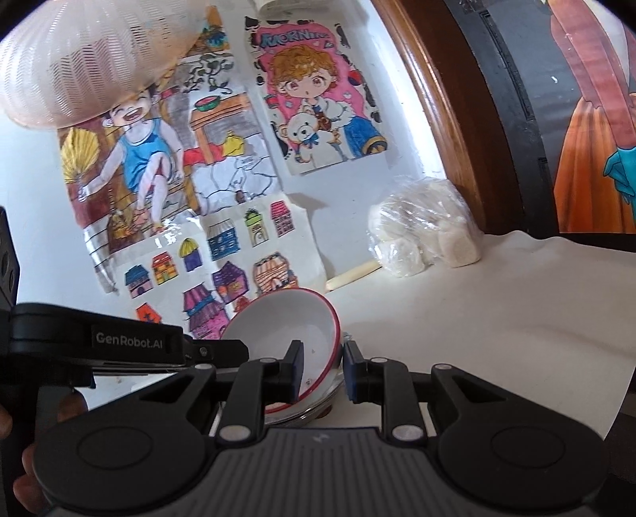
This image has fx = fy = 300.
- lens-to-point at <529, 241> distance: 445mm
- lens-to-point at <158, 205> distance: 437mm
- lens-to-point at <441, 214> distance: 459mm
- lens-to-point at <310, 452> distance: 49mm
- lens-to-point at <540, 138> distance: 535mm
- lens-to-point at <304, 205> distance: 553mm
